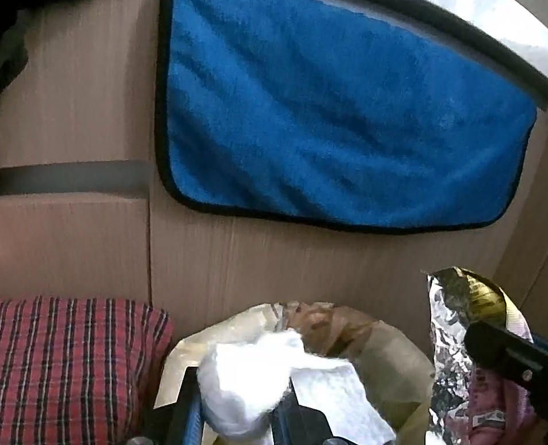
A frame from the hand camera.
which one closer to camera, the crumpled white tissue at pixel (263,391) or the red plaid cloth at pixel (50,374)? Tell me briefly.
the crumpled white tissue
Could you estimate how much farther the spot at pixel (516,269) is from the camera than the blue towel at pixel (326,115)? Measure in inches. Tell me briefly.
by 4.7 in
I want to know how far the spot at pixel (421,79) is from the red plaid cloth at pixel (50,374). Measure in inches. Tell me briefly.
It comes to 13.9 in.
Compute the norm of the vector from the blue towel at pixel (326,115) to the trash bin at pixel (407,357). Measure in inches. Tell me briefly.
It comes to 8.1 in.
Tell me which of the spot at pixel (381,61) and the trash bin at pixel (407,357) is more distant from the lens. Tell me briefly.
The trash bin at pixel (407,357), I'd say.
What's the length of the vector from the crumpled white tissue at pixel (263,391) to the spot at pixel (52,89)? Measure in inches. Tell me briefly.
My estimate is 9.0 in.
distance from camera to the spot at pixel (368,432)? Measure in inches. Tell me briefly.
Around 4.6 in.
